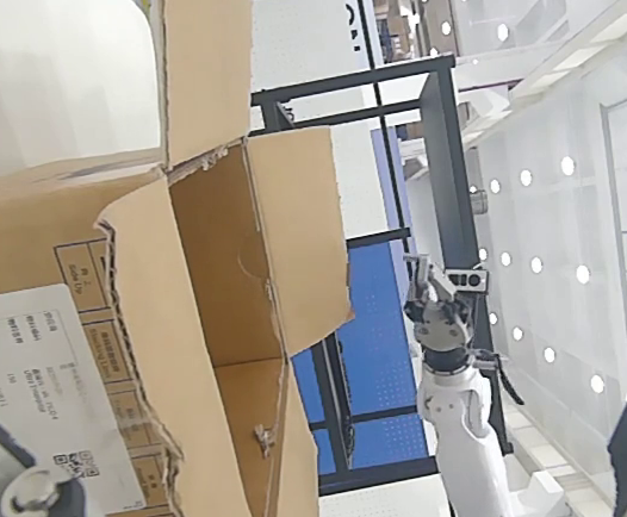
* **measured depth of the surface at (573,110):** 6.0 m
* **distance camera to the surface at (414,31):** 6.9 m
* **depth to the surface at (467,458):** 0.8 m
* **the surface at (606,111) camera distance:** 5.6 m
